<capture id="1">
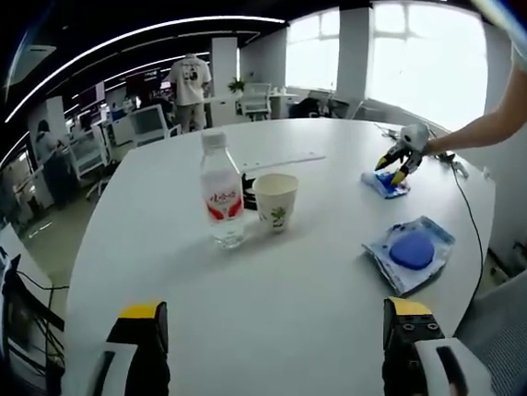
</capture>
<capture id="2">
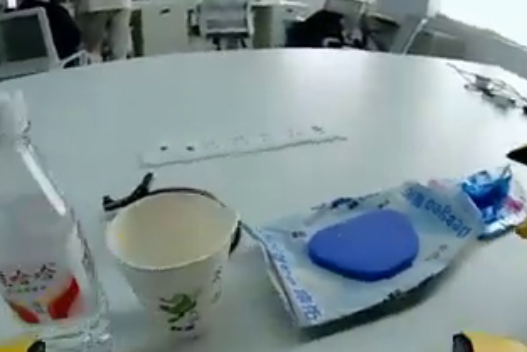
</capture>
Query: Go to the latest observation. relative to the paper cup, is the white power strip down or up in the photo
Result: Up
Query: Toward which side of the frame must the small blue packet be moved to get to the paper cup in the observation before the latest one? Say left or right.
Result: Left
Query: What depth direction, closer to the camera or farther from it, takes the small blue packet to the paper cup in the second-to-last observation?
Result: Closer
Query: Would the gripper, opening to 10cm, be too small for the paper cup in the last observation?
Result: No
